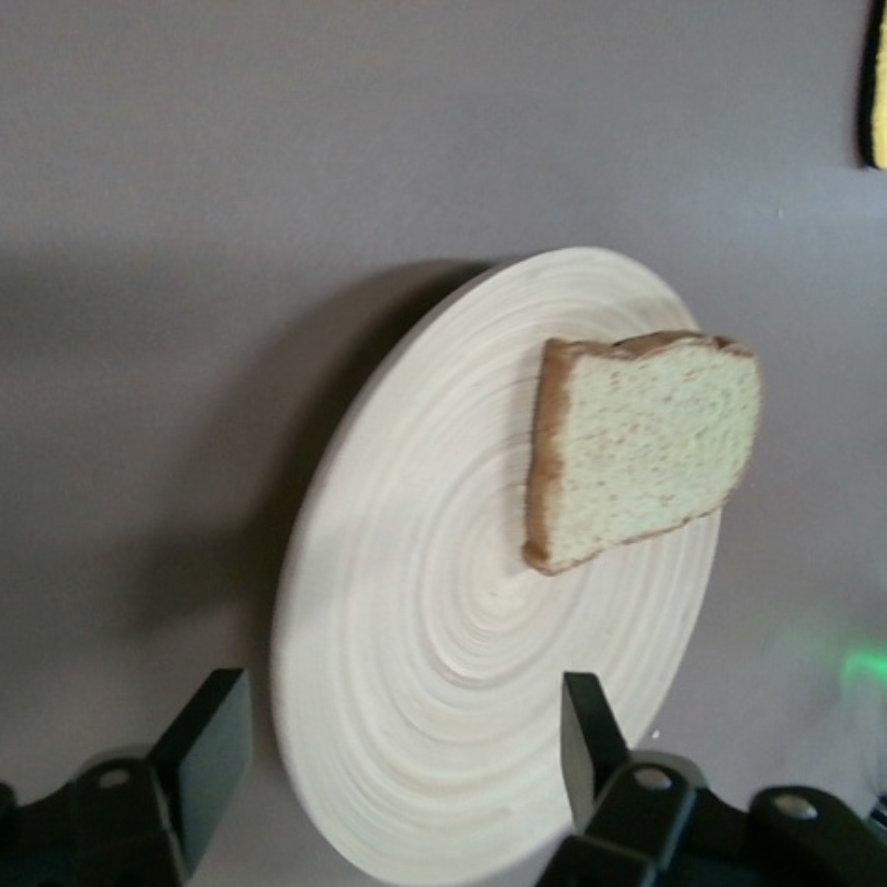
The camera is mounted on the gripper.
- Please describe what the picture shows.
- The picture shows a slice of bread resting on a round, pale plate with a swirled pattern, on a grey surface, with the black jaws of a gripper at the lower edge.
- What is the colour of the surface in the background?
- The surface in the background is grey.
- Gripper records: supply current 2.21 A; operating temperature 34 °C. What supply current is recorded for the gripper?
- The recorded supply current for the gripper is 2.21 A.
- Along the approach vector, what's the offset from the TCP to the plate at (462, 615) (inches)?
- 7.1 inches
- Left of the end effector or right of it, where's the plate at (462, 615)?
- right
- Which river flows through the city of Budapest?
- The Danube
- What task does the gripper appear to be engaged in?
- Handling food and tableware
